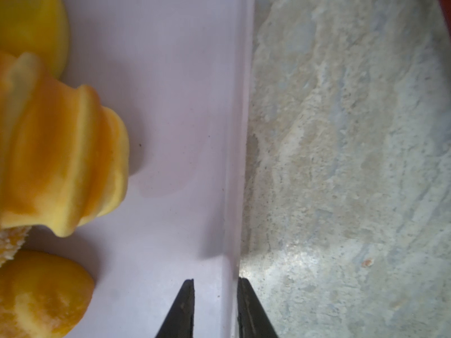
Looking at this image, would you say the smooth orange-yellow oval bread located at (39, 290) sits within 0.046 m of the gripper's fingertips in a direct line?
No
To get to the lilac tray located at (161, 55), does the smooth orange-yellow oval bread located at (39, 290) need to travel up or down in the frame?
Up
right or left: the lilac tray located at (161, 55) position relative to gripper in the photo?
Left
